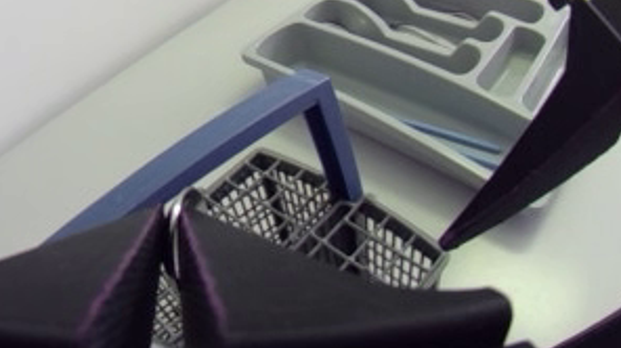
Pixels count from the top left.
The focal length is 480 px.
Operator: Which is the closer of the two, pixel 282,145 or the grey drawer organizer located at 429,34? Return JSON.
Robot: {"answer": "pixel 282,145"}
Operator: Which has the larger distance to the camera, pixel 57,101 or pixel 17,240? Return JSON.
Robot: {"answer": "pixel 57,101"}
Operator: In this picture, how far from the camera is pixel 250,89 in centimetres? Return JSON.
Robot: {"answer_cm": 56.1}
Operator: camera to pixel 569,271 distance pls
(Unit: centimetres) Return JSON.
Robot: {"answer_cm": 33.4}
